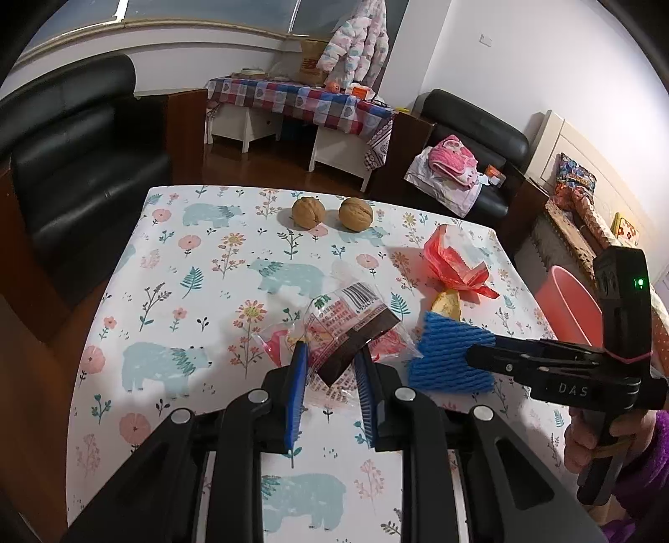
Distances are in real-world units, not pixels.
The point at x=387, y=326 and the point at x=323, y=115 sit about 140.8 cm from each other.
The point at x=380, y=293 and the point at x=471, y=308 sit about 11.1 cm from each other.
The point at x=387, y=163 and the point at x=361, y=439 sit about 132.5 cm from each other.
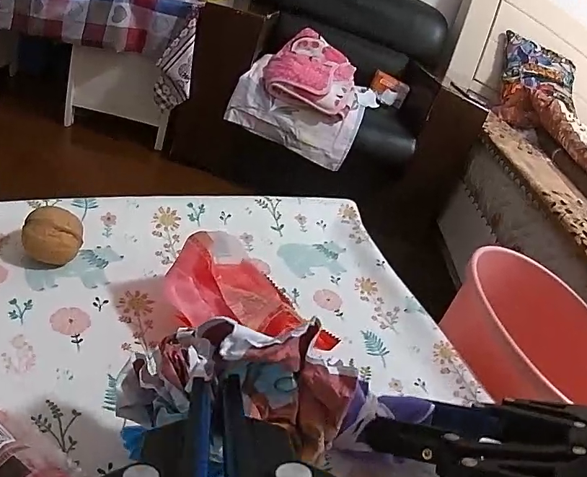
The point at x=555, y=405 and the point at x=132, y=307 sit about 25.6 cm from each other.
The point at x=252, y=171 and the point at x=332, y=276 sit about 109.0 cm from each other.
The point at x=130, y=109 and the point at x=53, y=1 sit about 46.3 cm from each other.
